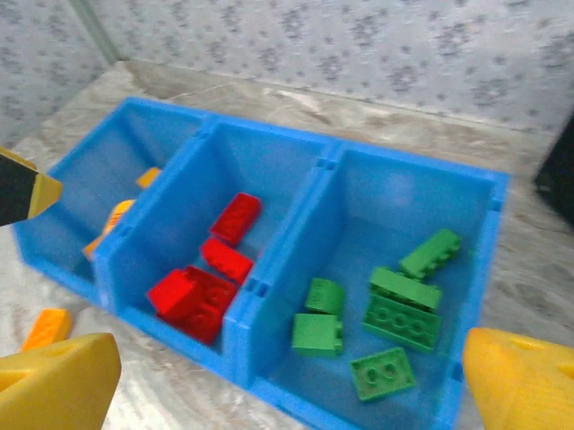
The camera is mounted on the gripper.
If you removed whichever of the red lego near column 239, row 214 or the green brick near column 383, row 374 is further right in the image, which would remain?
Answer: the red lego
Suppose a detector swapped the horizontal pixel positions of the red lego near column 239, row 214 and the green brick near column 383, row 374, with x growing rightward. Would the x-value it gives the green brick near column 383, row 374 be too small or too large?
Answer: too small
